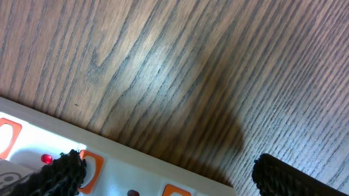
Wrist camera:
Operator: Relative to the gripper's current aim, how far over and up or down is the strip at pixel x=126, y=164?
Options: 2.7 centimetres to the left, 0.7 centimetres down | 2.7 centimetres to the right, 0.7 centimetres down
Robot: 2.7 centimetres to the left, 0.7 centimetres down
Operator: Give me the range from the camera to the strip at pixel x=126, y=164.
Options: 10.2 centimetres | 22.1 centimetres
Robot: 10.2 centimetres
